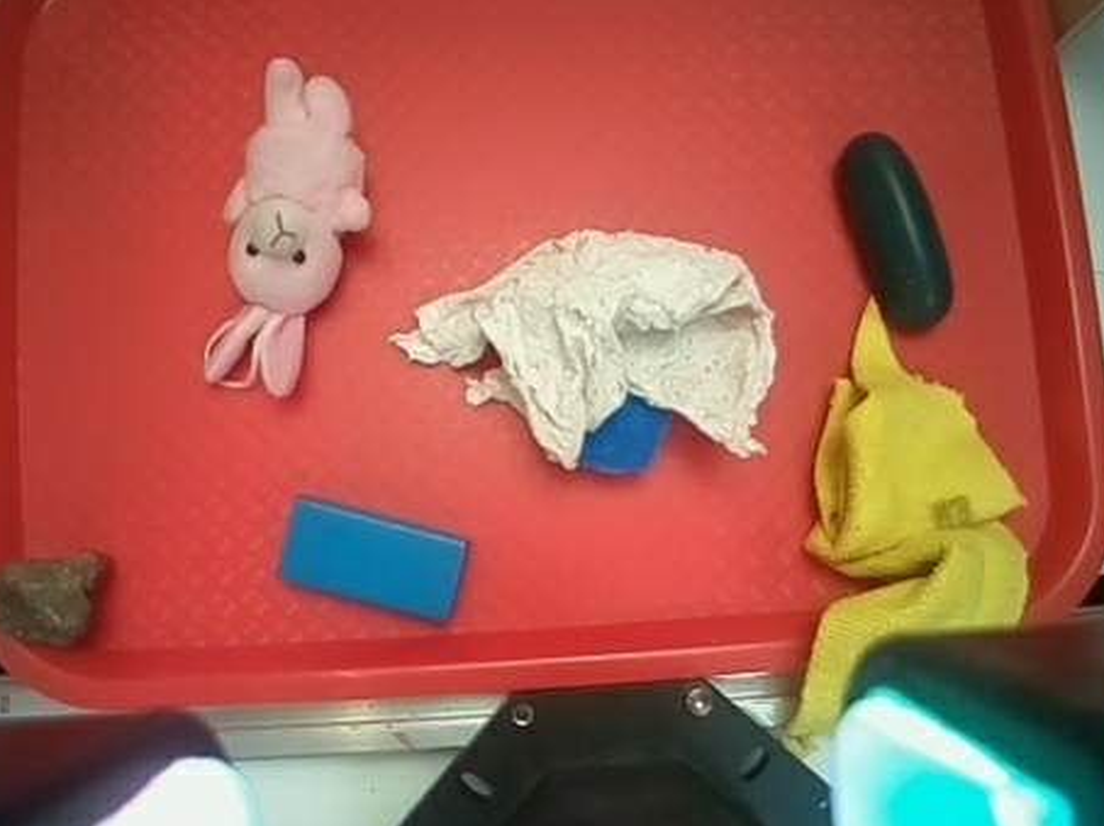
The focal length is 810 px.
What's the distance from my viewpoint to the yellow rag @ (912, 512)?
27.4 cm
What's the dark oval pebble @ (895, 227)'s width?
2.8 cm
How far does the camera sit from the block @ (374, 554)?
27.3 cm
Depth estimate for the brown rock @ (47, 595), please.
26.2 cm
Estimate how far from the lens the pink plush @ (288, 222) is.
26.0 cm
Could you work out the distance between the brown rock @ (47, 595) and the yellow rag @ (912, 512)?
29.5 cm
